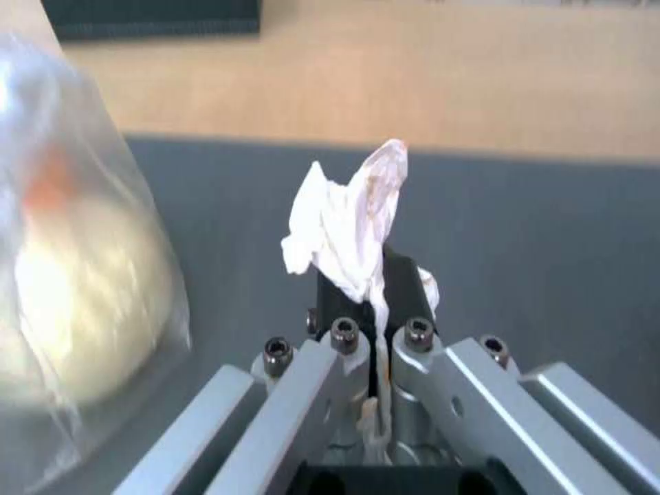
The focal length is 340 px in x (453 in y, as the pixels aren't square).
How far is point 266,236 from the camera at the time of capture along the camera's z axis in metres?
0.19

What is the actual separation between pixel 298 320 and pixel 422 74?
0.22 meters

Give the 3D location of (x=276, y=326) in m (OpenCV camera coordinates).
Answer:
(-0.026, 0.029, 0.162)

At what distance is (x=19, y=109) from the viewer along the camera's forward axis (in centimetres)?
11.4

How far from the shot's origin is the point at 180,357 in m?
0.15

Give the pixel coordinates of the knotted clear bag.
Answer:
[75, 275]

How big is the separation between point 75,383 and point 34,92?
0.08 m

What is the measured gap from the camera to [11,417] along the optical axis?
13.3cm

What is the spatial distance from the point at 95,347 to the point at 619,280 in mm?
269

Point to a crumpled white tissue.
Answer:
[351, 219]

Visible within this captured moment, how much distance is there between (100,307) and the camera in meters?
0.13

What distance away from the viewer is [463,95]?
286 millimetres

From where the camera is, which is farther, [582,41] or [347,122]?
[582,41]

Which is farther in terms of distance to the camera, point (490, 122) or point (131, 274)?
point (490, 122)

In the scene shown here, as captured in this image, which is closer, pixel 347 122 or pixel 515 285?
pixel 515 285

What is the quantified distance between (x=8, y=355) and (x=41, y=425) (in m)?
0.04

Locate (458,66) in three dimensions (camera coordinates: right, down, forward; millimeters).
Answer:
(120, -128, 313)

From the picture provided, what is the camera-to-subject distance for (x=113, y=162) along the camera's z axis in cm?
14.3

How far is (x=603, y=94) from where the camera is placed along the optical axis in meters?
0.31

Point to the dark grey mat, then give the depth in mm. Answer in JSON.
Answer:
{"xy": [536, 226], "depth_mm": 209}
